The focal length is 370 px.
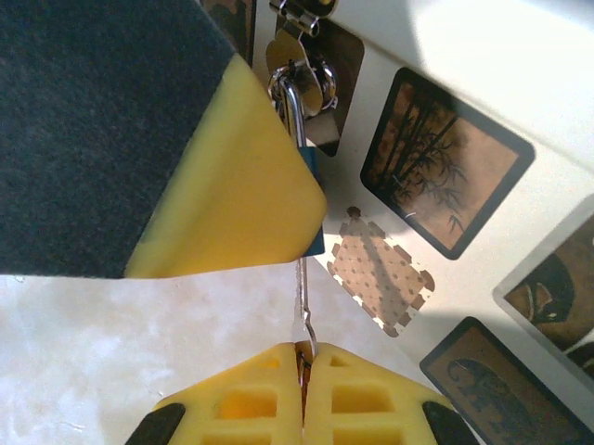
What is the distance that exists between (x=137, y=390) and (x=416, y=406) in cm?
13.7

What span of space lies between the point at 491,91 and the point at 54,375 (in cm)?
19.9

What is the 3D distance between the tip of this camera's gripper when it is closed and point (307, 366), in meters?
0.016

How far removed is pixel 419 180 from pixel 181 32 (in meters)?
0.049

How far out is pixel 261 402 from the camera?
0.073 m

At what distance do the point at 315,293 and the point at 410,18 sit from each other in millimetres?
128

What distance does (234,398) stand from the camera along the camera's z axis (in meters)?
0.072

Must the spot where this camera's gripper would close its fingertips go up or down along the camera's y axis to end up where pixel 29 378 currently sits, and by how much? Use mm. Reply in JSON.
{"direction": "down", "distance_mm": 35}

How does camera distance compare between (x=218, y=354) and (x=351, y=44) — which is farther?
(x=218, y=354)

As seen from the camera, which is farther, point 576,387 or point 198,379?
point 198,379

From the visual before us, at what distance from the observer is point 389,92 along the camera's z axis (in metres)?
0.071

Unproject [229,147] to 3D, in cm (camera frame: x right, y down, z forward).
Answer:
(-1.0, -1.1, 5.2)

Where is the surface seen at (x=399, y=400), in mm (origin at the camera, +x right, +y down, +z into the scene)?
(18, 31, 64)

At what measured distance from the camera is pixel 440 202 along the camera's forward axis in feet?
0.228

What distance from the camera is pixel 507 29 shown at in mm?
49

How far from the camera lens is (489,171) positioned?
0.191 ft

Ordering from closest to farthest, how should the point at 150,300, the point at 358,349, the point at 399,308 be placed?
the point at 399,308
the point at 358,349
the point at 150,300

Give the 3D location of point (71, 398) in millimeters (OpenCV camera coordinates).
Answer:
(-99, 76, 159)

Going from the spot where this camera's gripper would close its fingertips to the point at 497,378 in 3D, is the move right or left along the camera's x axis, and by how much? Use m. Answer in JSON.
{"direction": "right", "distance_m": 0.042}

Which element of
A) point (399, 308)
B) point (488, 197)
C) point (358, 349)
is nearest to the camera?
point (488, 197)

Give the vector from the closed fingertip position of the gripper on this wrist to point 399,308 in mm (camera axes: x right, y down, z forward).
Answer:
(26, -14, 2)

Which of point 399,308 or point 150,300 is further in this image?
point 150,300

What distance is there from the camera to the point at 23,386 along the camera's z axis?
0.538 ft

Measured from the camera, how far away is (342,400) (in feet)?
0.237

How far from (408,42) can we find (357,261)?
0.191 feet

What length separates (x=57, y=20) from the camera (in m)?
0.043
